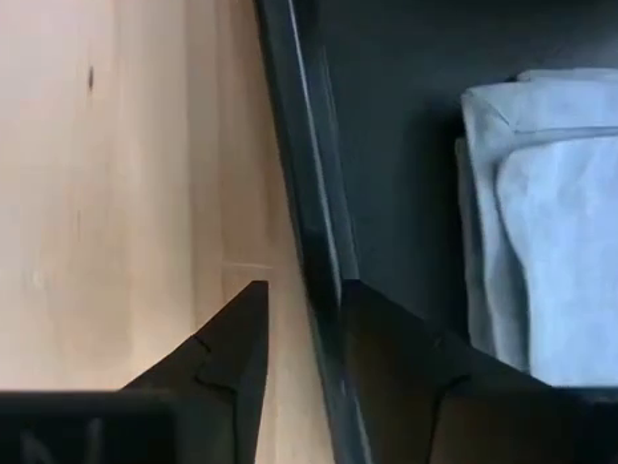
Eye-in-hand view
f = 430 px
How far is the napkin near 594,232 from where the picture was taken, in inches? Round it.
6 in.
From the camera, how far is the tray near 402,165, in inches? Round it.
5 in.
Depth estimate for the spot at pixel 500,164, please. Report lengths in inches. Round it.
5 in.
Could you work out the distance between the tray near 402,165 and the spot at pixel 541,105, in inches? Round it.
2 in.
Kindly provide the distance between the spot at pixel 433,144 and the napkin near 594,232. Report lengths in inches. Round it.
2 in.
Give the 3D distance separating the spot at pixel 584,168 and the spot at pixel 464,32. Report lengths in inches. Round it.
2 in.
